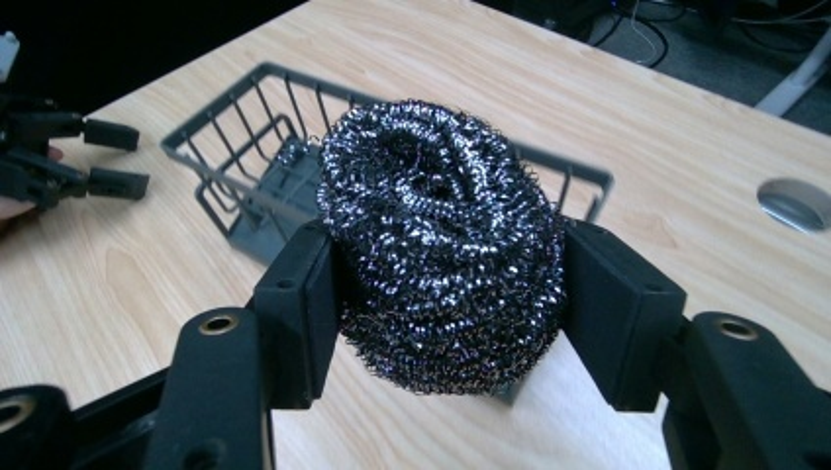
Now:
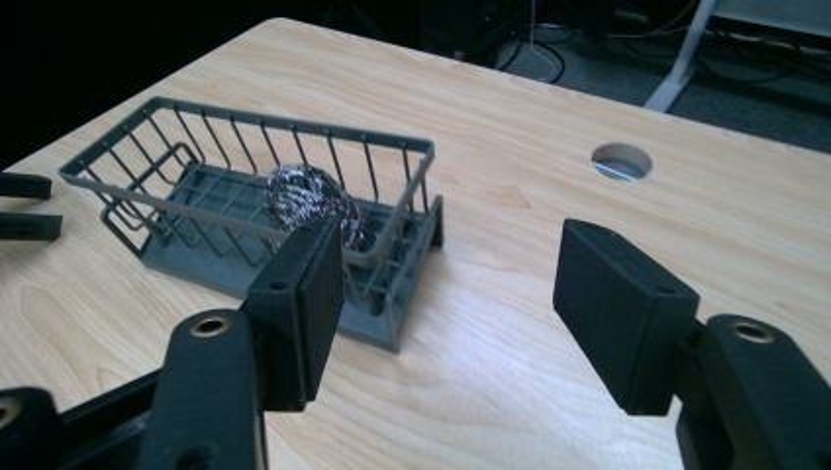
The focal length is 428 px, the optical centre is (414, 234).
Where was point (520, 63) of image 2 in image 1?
[616, 40]
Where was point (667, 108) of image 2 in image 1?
[785, 112]
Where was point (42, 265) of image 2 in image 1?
[127, 226]
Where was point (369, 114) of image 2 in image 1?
[483, 99]
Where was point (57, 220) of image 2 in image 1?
[145, 179]
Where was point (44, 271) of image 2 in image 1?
[129, 233]
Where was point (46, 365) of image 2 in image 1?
[127, 342]
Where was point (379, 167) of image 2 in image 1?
hidden
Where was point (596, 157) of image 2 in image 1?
[761, 193]
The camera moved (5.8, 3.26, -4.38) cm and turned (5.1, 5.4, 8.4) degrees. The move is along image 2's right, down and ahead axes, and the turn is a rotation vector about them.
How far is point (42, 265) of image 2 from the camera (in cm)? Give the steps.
Same point in image 1: (127, 226)
Lens distortion: small
Without the rotation = (127, 226) rotated by (-5.1, -5.4, -8.4) degrees = (67, 313)
Disparity in y = 313 - 265 = 48 px
Pixels from centre = 313 - 234 = 79 px
Depth = (focal length * move down - pixels from centre * move ahead) / disparity = (428 * 3.26 - 79 * (-4.38)) / 48 = (1395.28 - (-346.02)) / 48 = 1741.3 / 48 = 36.3 cm
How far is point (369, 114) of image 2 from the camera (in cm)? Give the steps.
Same point in image 1: (483, 99)
Lens distortion: small
Without the rotation = (483, 99) rotated by (-5.1, -5.4, -8.4) degrees = (424, 135)
Disparity in x = 424 - 369 = 55 px
Pixels from centre = 424 - 414 = 10 px
Depth = (focal length * move right - pixels from centre * move ahead) / disparity = (428 * 5.8 - 10 * (-4.38)) / 55 = (2482.4 - (-43.8)) / 55 = 2526.2 / 55 = 45.9 cm
